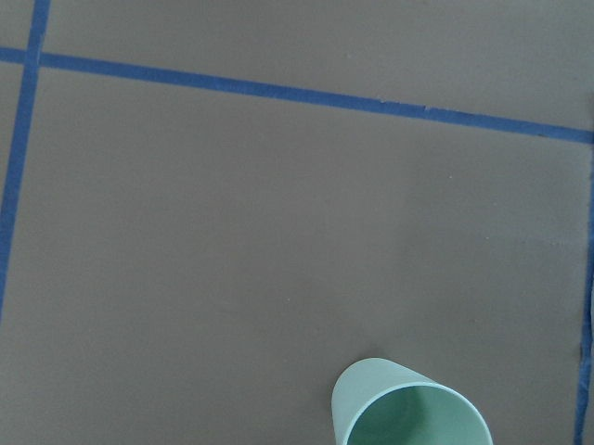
Q: What's the camera depth reading for the outer cup at x=409, y=413?
Options: 25.9 in | 11.2 in | 7.4 in | 17.1 in
A: 11.2 in
Q: Find the depth of point x=406, y=13.
Options: 55.7 in | 12.2 in | 33.5 in | 20.2 in
A: 12.2 in
Q: Need depth of point x=26, y=127 from the camera.
Options: 32.6 in | 11.1 in | 22.7 in | 15.9 in
A: 11.1 in
Q: From where this photo was taken, how far away is point x=225, y=362?
Options: 11.3 in | 64.2 in | 20.1 in | 36.0 in
A: 11.3 in
Q: From the camera, how far is point x=430, y=184?
Options: 22.1 in | 12.0 in
A: 12.0 in
Q: Give the depth of point x=87, y=131 relative to the camera.
Options: 44.1 in | 11.2 in | 22.3 in | 87.4 in
A: 11.2 in
